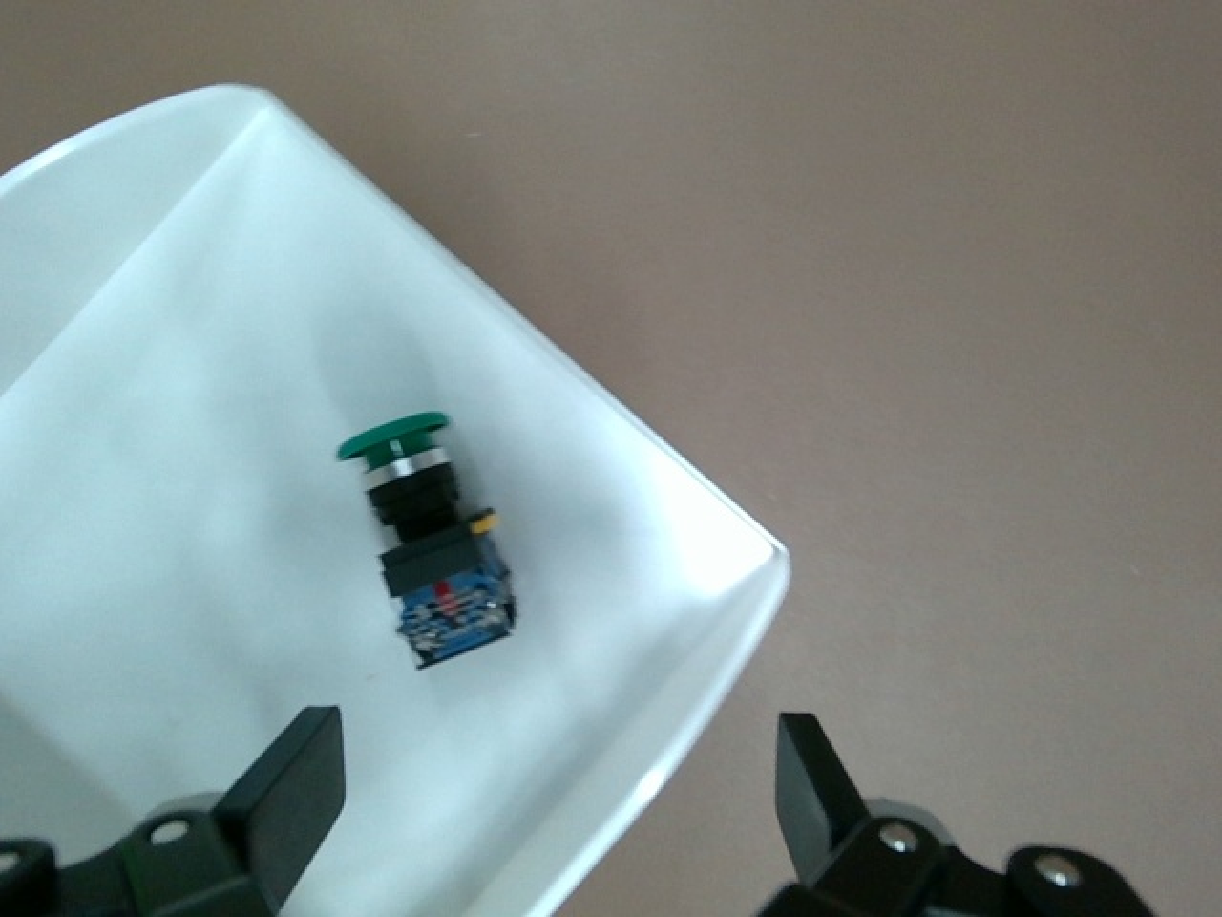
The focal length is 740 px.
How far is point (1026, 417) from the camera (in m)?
0.33
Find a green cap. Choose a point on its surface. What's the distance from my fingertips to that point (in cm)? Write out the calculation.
Where the fingertips would meet: pixel (567, 730), depth ≈ 16.4 cm
Green cap: pixel (401, 438), depth ≈ 24.4 cm
Ahead = object depth − fingertip depth = 24.4 − 16.4 = 8.0 cm
Right of the fingertips ≈ -6.0 cm
Down from the fingertips ≈ -6.7 cm
Distance = √(ahead² + right² + down²) = √(8.0² + (-6.0)² + (-6.7)²) = 12.0 cm
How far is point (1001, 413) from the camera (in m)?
0.33
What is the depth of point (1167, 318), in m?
0.33
